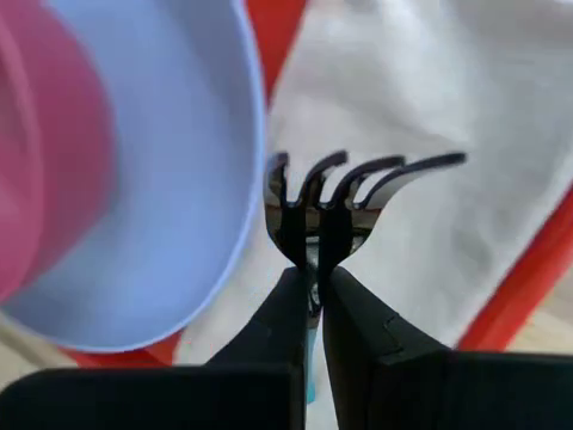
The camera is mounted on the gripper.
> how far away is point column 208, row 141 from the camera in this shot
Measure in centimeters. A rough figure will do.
19 centimeters
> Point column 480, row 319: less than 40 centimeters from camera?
Yes
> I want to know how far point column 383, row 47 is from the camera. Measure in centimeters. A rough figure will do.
15 centimeters
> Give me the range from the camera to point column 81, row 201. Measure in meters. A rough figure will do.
0.15 meters
